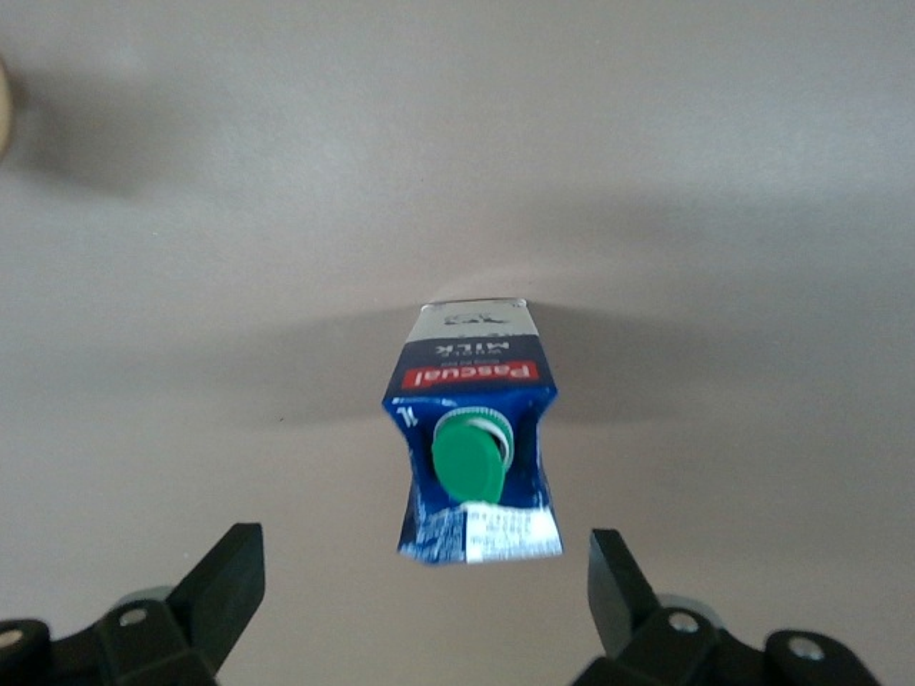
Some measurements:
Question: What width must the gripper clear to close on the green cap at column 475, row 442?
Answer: 3.1 centimetres

